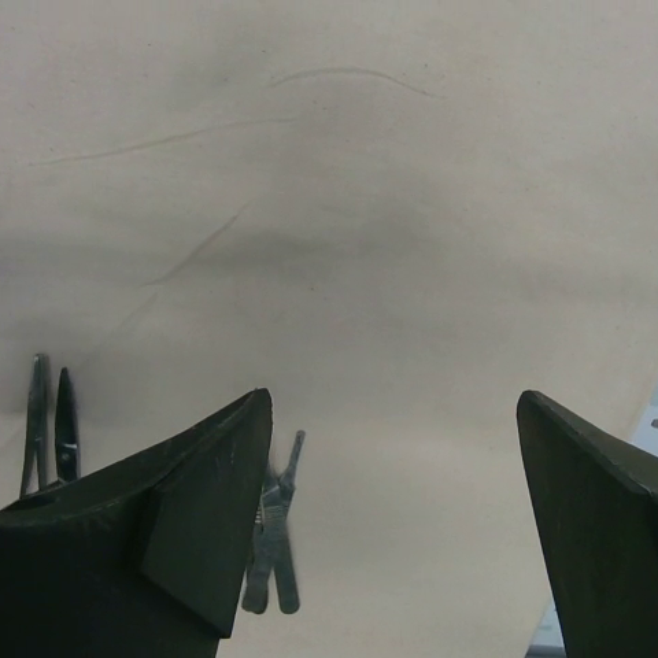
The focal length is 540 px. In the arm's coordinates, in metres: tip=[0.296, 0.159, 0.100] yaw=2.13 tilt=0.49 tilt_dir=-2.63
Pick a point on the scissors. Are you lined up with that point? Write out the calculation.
Scissors: pixel (270, 542)
Going straight down, the gripper lands at: (391, 302)
Gap right in the image: about -0.065 m
Gap up in the image: about -0.134 m
Image right, in the arm's axes = (cos(yaw), sin(yaw)) = (cos(2.13), sin(2.13)) = (-0.531, 0.848)
Image up, in the arm's axes = (-sin(yaw), cos(yaw)) = (-0.848, -0.531)
Move = gap right * image right + gap up * image up = -0.065 * (-0.531, 0.848) + (-0.134) * (-0.848, -0.531) = (0.148, 0.016) m
Goal = tip + move = (0.296, 0.159) + (0.148, 0.016) = (0.444, 0.175) m
Distance to move = sqrt(0.148^2 + 0.016^2) = 0.149 m
Lined up (within 0.02 m)? 0.149 >= 0.02, so no
